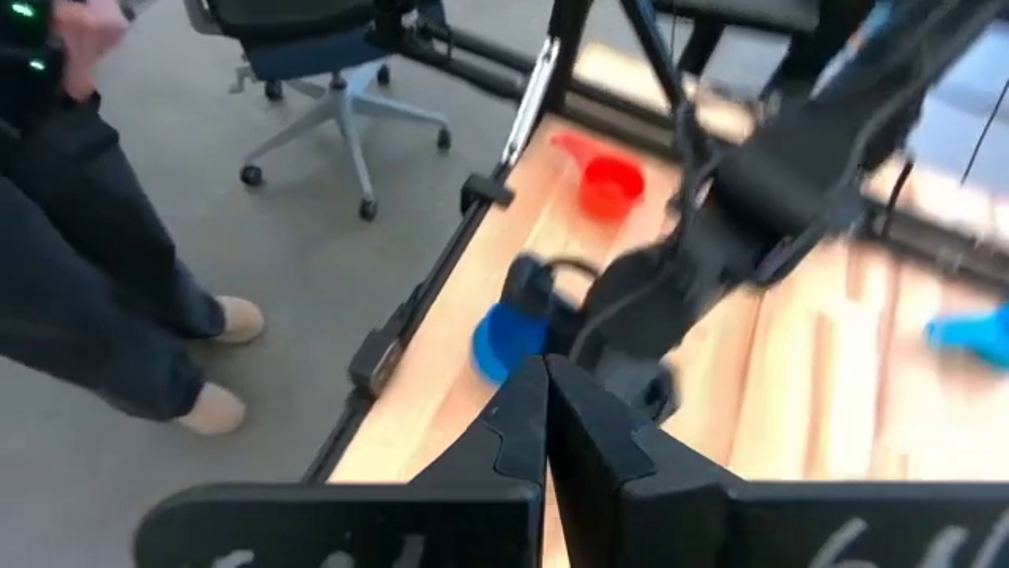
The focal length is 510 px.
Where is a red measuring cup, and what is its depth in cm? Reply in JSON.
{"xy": [610, 188], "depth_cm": 62.3}
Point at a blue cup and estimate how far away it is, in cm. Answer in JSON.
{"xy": [510, 333], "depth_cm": 44.2}
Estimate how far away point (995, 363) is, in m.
0.579
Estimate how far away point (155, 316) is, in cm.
106.1
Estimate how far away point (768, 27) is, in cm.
78.7
